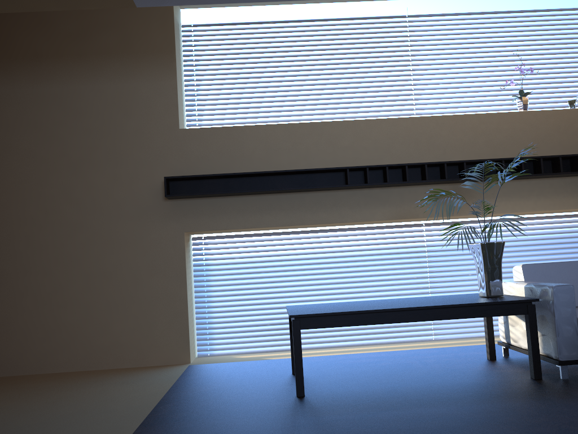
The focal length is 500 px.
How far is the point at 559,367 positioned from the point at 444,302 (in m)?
1.12

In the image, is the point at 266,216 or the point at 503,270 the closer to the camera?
the point at 266,216

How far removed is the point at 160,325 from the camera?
17.5 feet

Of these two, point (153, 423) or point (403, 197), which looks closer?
point (153, 423)

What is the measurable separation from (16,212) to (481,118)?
5.20 meters

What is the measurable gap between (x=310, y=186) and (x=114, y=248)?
2214 mm

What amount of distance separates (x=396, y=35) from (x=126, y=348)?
4746 millimetres

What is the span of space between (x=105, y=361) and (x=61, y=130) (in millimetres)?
2527

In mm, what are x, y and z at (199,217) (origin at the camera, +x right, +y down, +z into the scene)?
(-971, -134, 5428)

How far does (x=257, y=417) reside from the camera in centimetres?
326

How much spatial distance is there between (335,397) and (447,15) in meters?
4.78

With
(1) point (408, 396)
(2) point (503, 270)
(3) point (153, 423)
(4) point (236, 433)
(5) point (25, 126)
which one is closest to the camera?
(4) point (236, 433)

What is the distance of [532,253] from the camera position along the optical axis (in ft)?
19.4

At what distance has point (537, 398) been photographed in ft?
10.8

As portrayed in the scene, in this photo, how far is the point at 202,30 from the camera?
594 cm

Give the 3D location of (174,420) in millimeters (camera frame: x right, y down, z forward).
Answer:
(-761, 1257, 3314)

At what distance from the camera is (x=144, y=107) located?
549 centimetres

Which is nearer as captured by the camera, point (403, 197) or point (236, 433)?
point (236, 433)

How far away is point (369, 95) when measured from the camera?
5.96 meters

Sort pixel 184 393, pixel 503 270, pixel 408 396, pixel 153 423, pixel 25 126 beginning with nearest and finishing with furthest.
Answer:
pixel 153 423
pixel 408 396
pixel 184 393
pixel 25 126
pixel 503 270

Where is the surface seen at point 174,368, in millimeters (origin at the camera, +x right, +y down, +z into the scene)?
(-1160, 1404, 5078)

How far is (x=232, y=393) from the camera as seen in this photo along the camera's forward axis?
3938 mm

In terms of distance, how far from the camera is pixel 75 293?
533 centimetres
